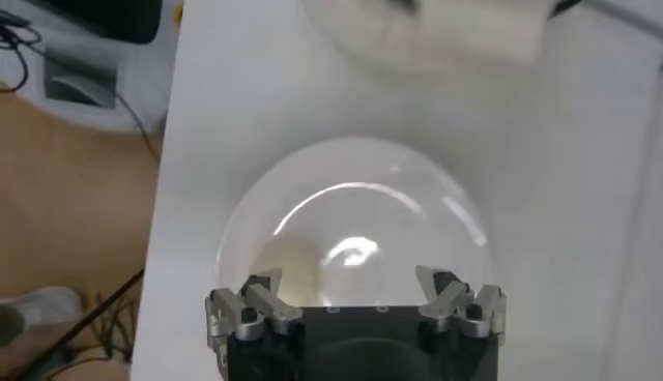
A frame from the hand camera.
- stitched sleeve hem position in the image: not in view
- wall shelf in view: no
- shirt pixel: no shirt in this image
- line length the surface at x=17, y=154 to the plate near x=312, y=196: 1.133 meters
